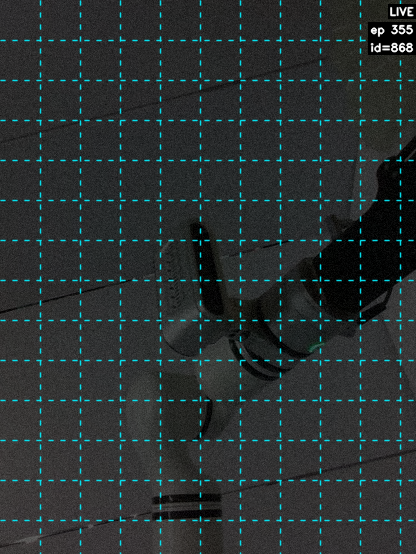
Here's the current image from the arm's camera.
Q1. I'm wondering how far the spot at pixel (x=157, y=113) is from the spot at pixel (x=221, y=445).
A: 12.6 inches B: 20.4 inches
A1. B: 20.4 inches

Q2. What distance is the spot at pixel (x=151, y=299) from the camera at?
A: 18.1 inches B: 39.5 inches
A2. B: 39.5 inches

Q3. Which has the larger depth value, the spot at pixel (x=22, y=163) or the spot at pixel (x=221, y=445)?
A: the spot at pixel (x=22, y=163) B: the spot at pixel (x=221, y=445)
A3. B: the spot at pixel (x=221, y=445)

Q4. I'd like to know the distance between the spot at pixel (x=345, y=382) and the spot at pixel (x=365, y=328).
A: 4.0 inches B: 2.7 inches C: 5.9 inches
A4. A: 4.0 inches

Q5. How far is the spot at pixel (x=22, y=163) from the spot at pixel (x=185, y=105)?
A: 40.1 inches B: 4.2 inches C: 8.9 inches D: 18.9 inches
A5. C: 8.9 inches

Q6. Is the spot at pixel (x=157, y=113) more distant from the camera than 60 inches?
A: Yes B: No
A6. B: No

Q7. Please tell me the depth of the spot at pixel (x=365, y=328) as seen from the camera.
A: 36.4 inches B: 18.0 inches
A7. A: 36.4 inches

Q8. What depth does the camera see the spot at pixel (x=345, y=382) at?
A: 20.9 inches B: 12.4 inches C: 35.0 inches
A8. C: 35.0 inches

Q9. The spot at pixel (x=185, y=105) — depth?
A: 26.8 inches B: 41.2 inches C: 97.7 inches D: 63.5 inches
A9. A: 26.8 inches

